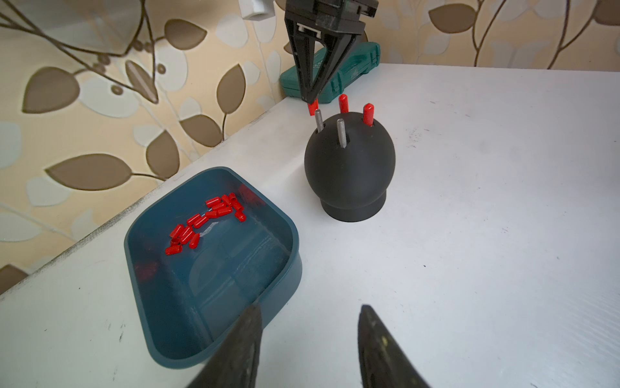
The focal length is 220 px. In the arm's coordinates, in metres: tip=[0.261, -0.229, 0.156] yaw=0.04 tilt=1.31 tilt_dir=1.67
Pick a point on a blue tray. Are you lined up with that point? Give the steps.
Blue tray: at (296, 266)
Going straight down, the gripper lands at: (346, 381)
Error right in the image ≈ -0.036 m
Error up in the image ≈ 0.082 m
Image right, in the arm's axes = (cos(yaw), sin(yaw)) = (cos(0.04), sin(0.04)) = (0.999, 0.040)
Image up, in the arm's axes = (-sin(yaw), cos(yaw)) = (-0.040, 0.999)
Move = error right × image right + error up × image up = -0.036 × (0.999, 0.040) + 0.082 × (-0.040, 0.999) = (-0.039, 0.080) m
Goal = tip + move = (0.261, -0.229) + (-0.039, 0.080) = (0.222, -0.149) m
Distance to move = √((-0.039)² + 0.080²) = 0.089 m
Lined up (within 0.02 m)? 0.089 ≥ 0.02, so no
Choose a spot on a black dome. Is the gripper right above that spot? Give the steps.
Black dome: at (349, 175)
Going straight down, the gripper lands at: (346, 381)
Error right in the image ≈ 0.033 m
Error up in the image ≈ 0.153 m
Image right, in the arm's axes = (cos(yaw), sin(yaw)) = (cos(0.04), sin(0.04)) = (0.999, 0.040)
Image up, in the arm's axes = (-sin(yaw), cos(yaw)) = (-0.040, 0.999)
Move = error right × image right + error up × image up = 0.033 × (0.999, 0.040) + 0.153 × (-0.040, 0.999) = (0.027, 0.154) m
Goal = tip + move = (0.261, -0.229) + (0.027, 0.154) = (0.288, -0.075) m
Distance to move = √(0.027² + 0.154²) = 0.156 m
Lined up (within 0.02 m)? 0.156 ≥ 0.02, so no
